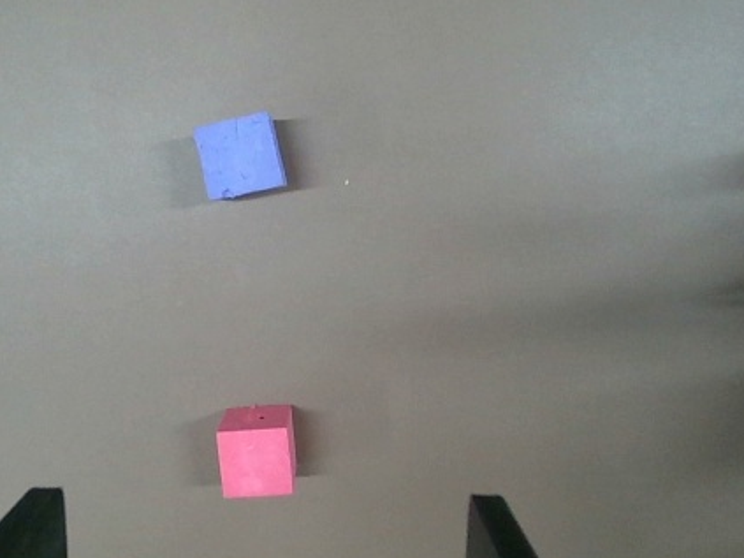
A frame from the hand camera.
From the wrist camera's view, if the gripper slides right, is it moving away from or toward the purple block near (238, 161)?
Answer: Away from
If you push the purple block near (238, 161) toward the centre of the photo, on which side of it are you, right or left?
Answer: Left
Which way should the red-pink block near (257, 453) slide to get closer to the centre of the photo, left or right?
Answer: Right
